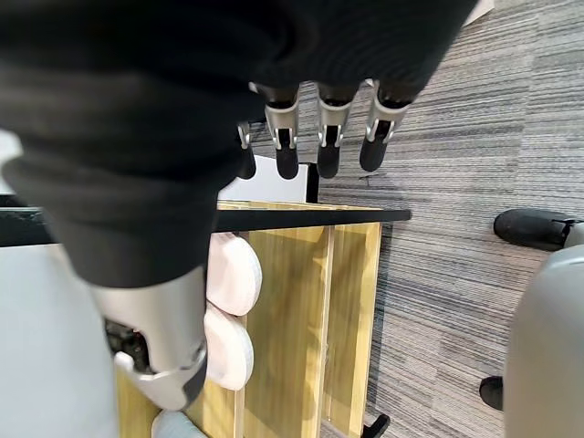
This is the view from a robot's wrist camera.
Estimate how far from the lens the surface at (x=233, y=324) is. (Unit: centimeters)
Approximately 31.5 cm.
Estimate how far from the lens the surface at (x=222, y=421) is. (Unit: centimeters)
Approximately 38.8 cm.
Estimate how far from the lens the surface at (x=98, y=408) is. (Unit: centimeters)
Approximately 45.0 cm.
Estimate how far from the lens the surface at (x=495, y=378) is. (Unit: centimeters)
Approximately 52.5 cm.
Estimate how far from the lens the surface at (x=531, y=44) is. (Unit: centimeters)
Approximately 46.4 cm.
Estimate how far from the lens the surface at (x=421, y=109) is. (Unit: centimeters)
Approximately 59.3 cm.
